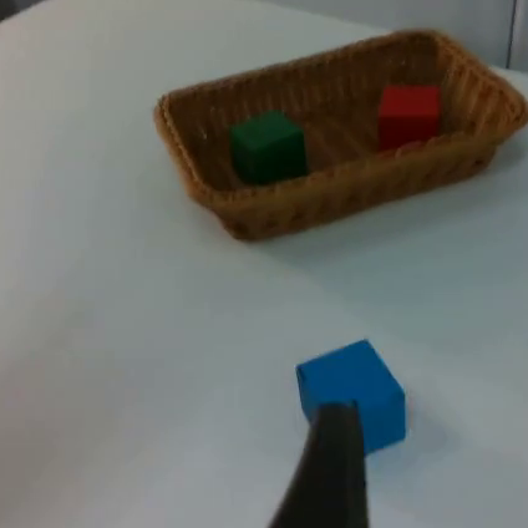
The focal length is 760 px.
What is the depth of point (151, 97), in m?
0.823
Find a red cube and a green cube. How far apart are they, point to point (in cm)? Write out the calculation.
Red cube: pixel (410, 107), depth ~ 64.5 cm
Green cube: pixel (268, 145), depth ~ 61.9 cm
Offset in the image plane ~ 12.5 cm
Depth offset = 64.5 - 61.9 = 2.6 cm
Distance = sqrt(offset in the image plane**2 + depth offset**2) = sqrt(12.5**2 + 2.6**2) = 12.8 cm
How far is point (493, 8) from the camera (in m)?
0.793
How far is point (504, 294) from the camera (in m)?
0.554
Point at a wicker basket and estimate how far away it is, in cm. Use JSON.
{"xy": [329, 91], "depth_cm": 73.3}
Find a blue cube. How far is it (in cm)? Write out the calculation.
Location: (349, 375)
Edge pixels: (333, 352), (373, 450)
Span in pixels = sqrt((373 - 333)**2 + (450 - 352)**2) = 106 px
Real span ~ 6.3 cm
Distance from the camera = focal length * real span / span in pixels = 760 * 6.3 / 106 = 45.2 cm
